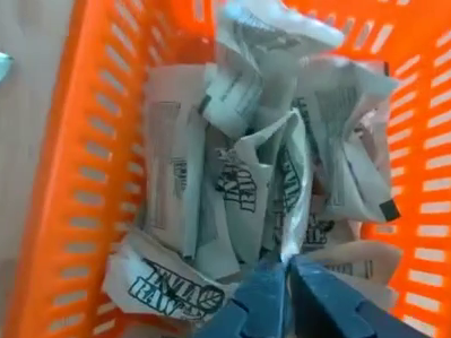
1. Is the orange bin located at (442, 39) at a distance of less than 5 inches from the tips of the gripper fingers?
yes
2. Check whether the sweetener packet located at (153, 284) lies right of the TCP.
no
